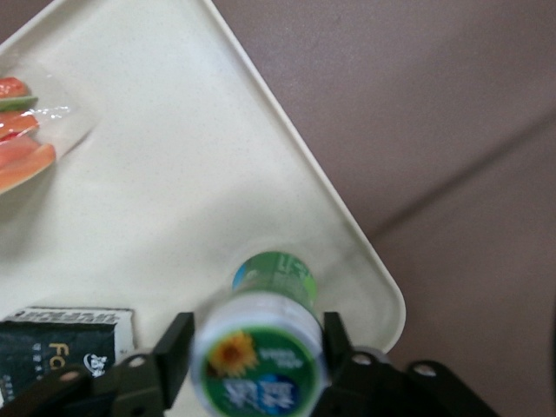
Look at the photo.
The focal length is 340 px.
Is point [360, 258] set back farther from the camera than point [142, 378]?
Yep

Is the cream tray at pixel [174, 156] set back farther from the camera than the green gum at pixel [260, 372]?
Yep

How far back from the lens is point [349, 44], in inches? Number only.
7.2

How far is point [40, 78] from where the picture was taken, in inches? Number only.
7.4

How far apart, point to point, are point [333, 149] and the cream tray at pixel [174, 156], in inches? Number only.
3.6

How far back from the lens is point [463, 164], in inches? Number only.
7.5

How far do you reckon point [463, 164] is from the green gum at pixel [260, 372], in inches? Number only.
6.2

